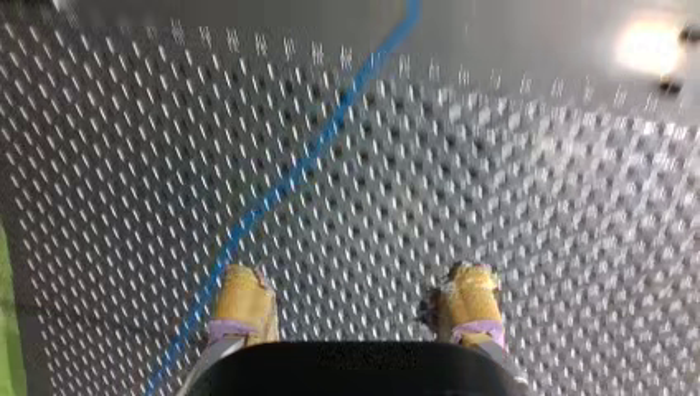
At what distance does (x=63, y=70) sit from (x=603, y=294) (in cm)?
44.2

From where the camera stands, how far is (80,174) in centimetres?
41.1

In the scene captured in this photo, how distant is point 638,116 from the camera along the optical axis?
12.75 inches

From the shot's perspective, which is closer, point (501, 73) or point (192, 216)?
point (501, 73)

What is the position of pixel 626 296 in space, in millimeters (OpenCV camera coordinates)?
(207, 64, 378)

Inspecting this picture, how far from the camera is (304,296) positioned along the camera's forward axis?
42.4cm

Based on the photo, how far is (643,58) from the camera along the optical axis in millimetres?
309

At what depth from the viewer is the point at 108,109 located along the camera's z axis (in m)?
0.384

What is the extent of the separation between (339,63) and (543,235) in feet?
0.635

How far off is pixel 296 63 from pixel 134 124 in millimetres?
139

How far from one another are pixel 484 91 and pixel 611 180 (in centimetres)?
10.9

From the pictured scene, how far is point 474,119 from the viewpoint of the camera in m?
0.341

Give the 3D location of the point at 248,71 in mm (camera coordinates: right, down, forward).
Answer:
(-73, -99, 352)

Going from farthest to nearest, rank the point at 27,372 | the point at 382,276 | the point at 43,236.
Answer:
the point at 27,372, the point at 43,236, the point at 382,276

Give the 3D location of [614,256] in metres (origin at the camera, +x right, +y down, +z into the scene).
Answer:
(0.193, 0.033, 0.367)

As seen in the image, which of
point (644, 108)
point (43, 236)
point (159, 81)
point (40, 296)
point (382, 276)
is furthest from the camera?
point (40, 296)

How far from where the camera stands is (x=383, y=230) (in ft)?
1.271

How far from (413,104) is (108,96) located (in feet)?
0.752

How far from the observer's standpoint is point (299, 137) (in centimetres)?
36.8

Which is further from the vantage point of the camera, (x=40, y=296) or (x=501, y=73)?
(x=40, y=296)

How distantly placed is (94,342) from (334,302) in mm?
247

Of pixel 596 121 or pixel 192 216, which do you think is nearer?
pixel 596 121

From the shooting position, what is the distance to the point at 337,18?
0.328m
